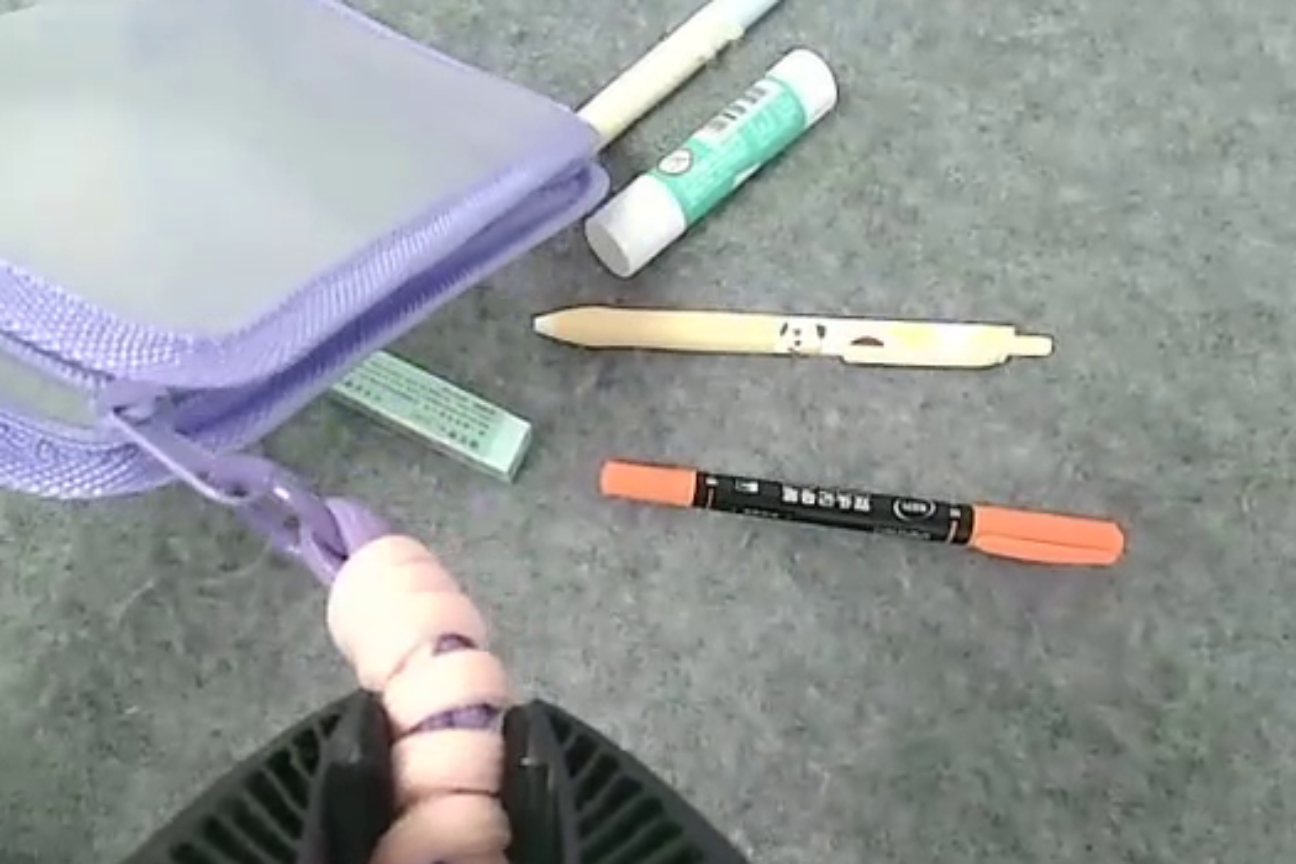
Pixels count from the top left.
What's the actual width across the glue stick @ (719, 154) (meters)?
0.020 m.
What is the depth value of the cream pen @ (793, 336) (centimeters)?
32.3 cm.
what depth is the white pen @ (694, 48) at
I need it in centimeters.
34.7 cm.
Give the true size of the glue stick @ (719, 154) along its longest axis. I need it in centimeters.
9.3 cm.
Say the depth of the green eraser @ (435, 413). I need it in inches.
12.1 in.
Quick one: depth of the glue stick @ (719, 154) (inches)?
12.8 in.
